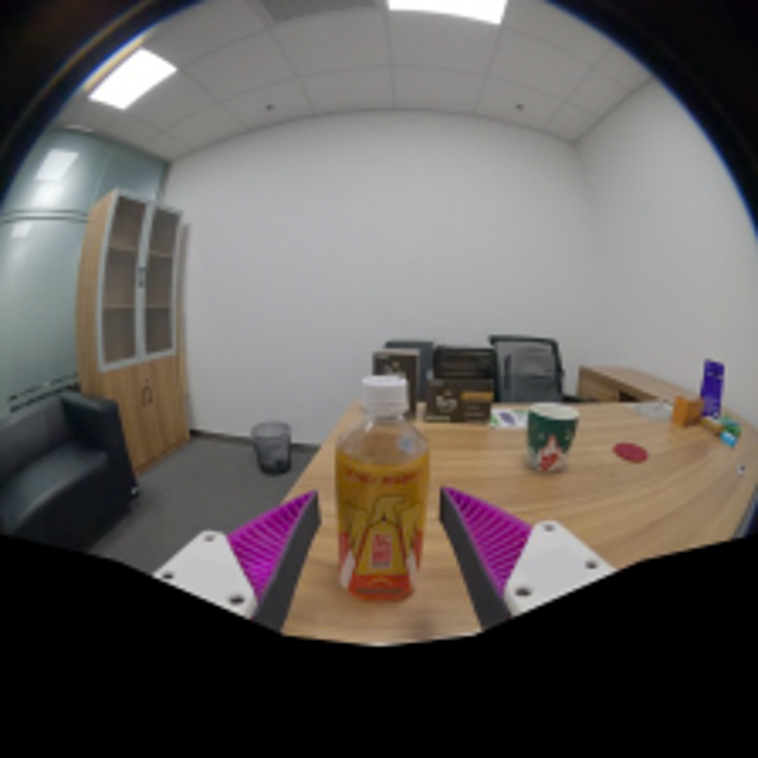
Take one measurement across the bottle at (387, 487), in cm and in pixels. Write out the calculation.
Real size ≈ 5.8 cm
Opposite edges: (336, 487), (428, 487)
Apparent size = 428 − 336 = 92 px
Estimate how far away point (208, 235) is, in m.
1.719
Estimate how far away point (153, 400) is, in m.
1.573
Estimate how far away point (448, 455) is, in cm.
47.9
